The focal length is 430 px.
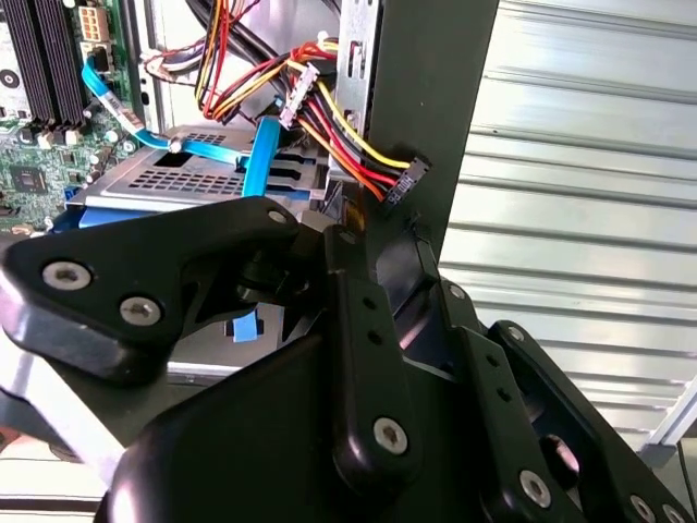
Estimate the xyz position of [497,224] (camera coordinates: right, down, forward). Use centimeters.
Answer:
(12.9, -2.9, 37.0)

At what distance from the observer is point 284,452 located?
62 millimetres

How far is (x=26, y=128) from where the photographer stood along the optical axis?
291 mm

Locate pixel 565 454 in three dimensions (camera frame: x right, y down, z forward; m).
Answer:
(0.049, 0.044, 0.096)

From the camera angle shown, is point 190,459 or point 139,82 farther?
point 139,82

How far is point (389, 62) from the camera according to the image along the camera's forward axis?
14.2 cm

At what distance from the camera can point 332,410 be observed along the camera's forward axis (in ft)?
0.231

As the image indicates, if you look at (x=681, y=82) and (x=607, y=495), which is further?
(x=681, y=82)

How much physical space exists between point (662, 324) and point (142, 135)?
491mm

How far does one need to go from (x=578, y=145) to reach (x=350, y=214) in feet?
0.844

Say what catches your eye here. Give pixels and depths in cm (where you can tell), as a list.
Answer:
- small black plug (401, 179): 14.8 cm
- flat blue cable (261, 154)

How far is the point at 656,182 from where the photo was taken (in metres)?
0.351

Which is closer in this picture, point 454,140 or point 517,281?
point 454,140

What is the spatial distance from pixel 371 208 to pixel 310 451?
4.53 inches

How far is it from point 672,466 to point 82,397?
80.1 centimetres

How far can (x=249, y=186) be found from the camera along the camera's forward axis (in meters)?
0.159

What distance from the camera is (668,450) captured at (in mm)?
522

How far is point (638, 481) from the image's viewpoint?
3.39 inches
